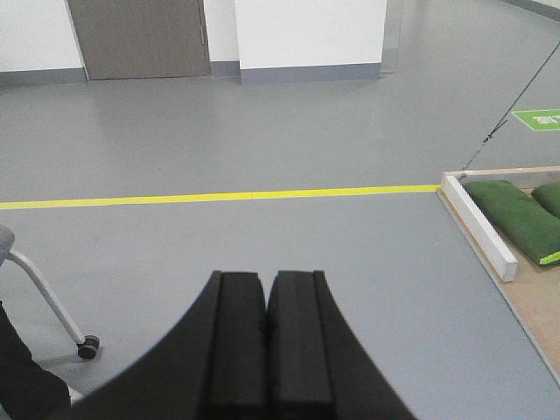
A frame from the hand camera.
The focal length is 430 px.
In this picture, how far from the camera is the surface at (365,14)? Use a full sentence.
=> The surface at (365,14) is at a depth of 275 cm.
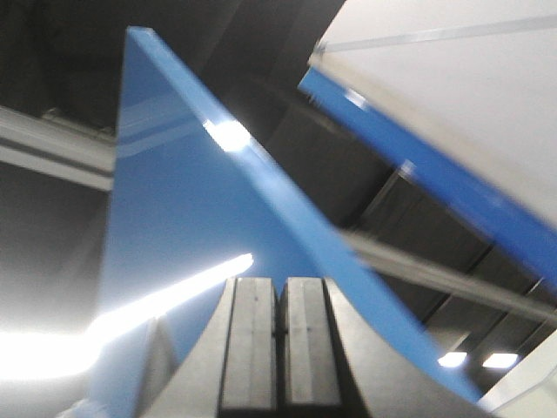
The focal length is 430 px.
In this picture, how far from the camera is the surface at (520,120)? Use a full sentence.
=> The surface at (520,120) is at a depth of 63 cm.
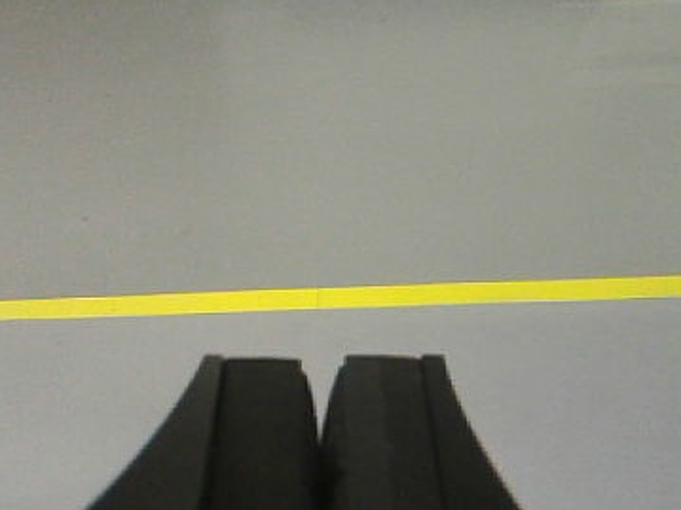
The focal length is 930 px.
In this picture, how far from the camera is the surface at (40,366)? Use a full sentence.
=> The surface at (40,366) is at a depth of 145 cm.
